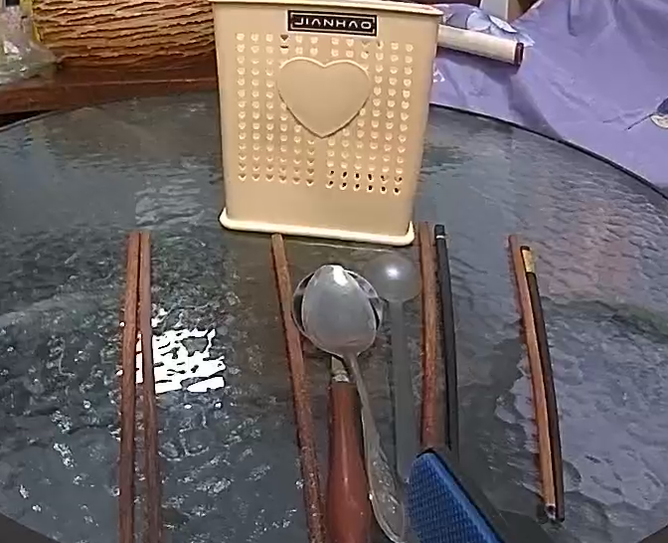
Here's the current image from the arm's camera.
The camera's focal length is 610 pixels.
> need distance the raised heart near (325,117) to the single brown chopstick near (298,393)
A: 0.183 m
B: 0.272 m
A
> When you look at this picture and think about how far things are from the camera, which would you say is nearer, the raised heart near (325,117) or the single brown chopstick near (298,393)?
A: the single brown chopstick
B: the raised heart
A
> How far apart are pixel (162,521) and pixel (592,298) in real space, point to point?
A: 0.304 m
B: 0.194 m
A
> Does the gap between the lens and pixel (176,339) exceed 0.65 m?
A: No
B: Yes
A
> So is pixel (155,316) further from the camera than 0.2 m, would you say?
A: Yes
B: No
A
